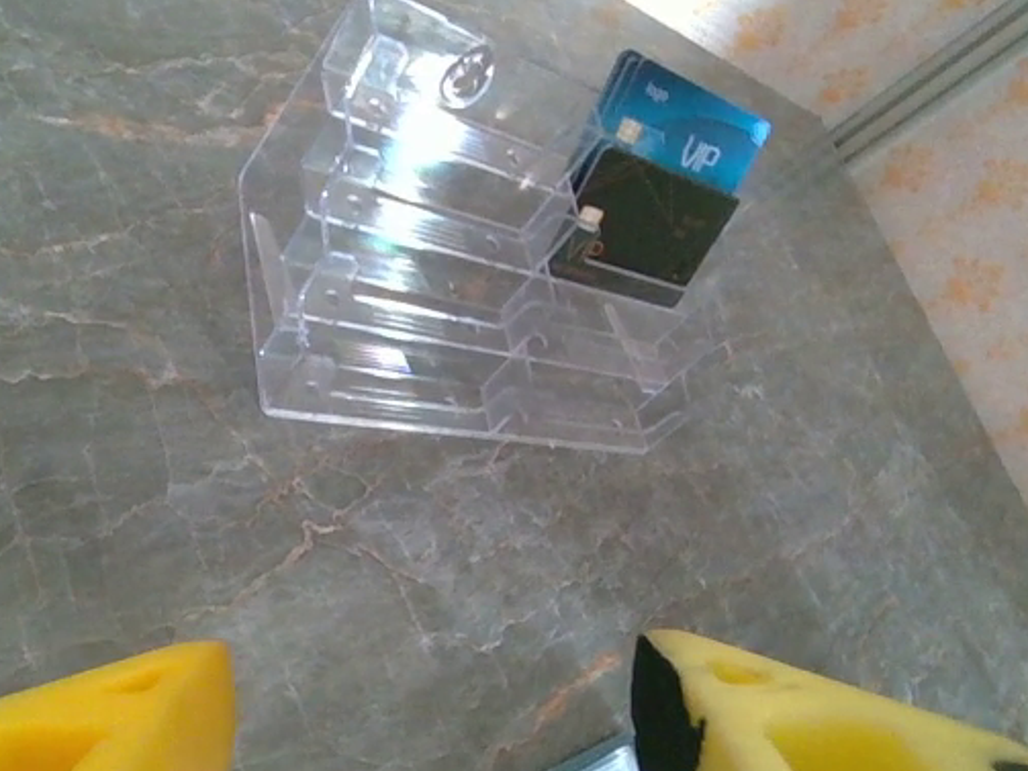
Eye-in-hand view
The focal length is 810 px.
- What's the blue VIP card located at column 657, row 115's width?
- 3.2 cm
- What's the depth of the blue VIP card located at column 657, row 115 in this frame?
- 31.4 cm
